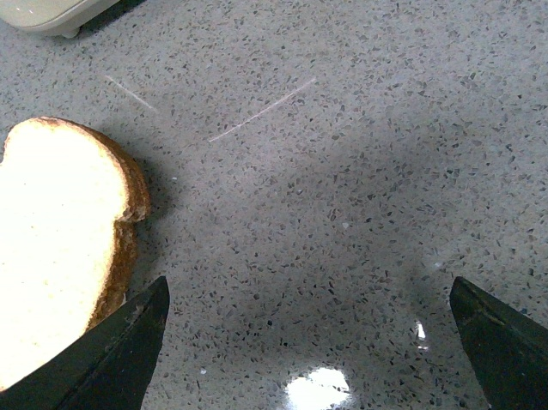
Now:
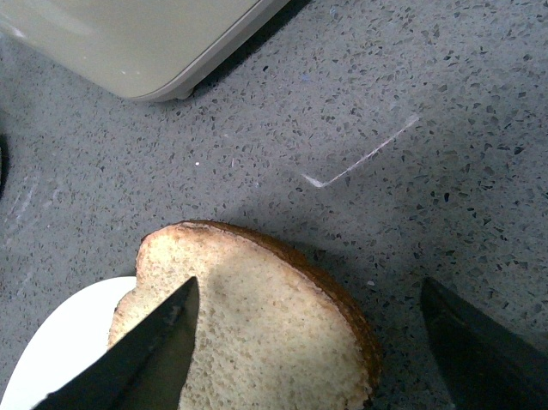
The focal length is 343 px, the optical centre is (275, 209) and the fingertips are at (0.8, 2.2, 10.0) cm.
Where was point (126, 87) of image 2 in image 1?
[18, 18]
